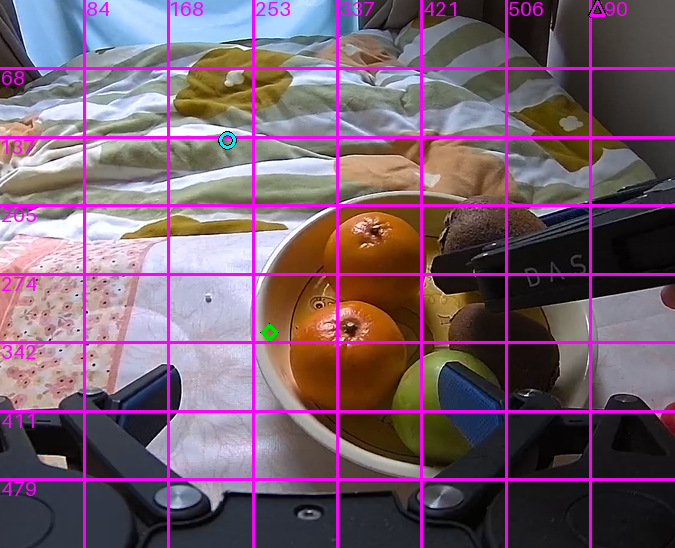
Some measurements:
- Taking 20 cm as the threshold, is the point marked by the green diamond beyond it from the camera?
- yep
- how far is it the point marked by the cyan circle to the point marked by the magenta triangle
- around 106.0 cm
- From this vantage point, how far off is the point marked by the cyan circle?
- around 74.0 cm
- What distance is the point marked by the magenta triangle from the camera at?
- around 90.7 cm
